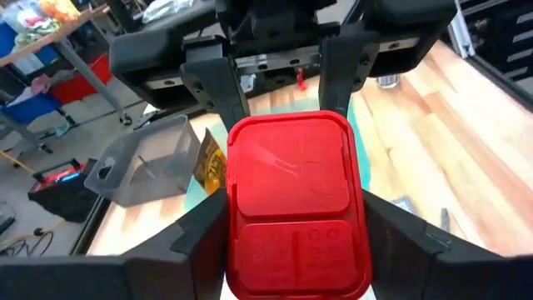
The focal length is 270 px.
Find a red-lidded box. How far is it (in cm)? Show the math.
Position in the image: (298, 254)
Endpoints: (229, 205), (363, 205)
Span in the image = 363 − 229 = 134 px
Real span ≈ 4.5 cm
Depth = focal length × real span / span in the image = 270 × 4.5 / 134 = 9.1 cm
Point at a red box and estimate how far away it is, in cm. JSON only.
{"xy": [75, 88], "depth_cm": 273.0}
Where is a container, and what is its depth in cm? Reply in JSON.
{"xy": [122, 172], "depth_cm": 56.8}
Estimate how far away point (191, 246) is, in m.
0.063
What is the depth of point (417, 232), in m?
0.068
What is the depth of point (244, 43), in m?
0.156
